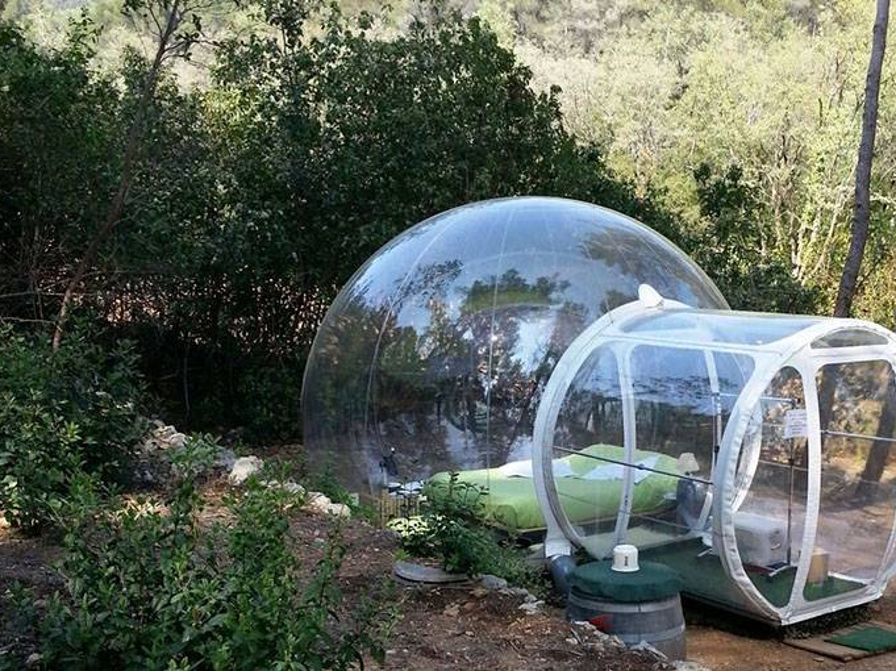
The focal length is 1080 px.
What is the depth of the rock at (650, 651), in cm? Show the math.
Opposite edges: (633, 644), (667, 660)
Actual size ~ 16.7 cm
Apparent size = sqrt((667 - 633)**2 + (660 - 644)**2) = 38 px
Depth = focal length * actual size / apparent size = 1080 * 16.7 / 38 = 474.6 cm
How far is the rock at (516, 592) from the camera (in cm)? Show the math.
Opposite edges: (502, 587), (533, 599)
Actual size ~ 17.0 cm
Apparent size = sqrt((533 - 502)**2 + (599 - 587)**2) = 33 px
Depth = focal length * actual size / apparent size = 1080 * 17.0 / 33 = 556.4 cm
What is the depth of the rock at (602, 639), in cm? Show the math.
Opposite edges: (571, 622), (626, 648)
Actual size ~ 27.5 cm
Apparent size = sqrt((626 - 571)**2 + (648 - 622)**2) = 61 px
Depth = focal length * actual size / apparent size = 1080 * 27.5 / 61 = 486.9 cm
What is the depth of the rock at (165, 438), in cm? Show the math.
Opposite edges: (144, 439), (187, 439)
Actual size ~ 33.4 cm
Apparent size = 187 - 144 = 43 px
Depth = focal length * actual size / apparent size = 1080 * 33.4 / 43 = 838.9 cm
